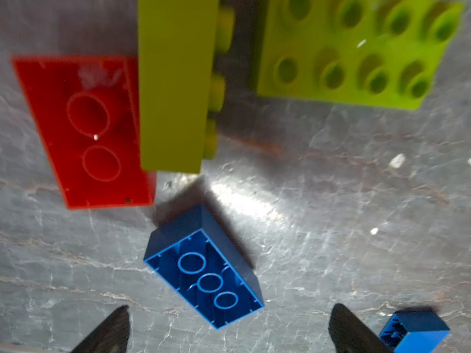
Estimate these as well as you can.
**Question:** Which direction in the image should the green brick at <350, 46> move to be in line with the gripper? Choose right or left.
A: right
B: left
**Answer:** B: left

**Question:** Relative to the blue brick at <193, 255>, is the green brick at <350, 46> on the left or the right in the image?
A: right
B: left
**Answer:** A: right

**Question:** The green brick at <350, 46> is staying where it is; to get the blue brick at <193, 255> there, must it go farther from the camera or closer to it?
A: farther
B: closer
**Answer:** B: closer

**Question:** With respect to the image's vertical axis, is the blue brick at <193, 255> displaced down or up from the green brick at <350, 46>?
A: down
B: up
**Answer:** A: down

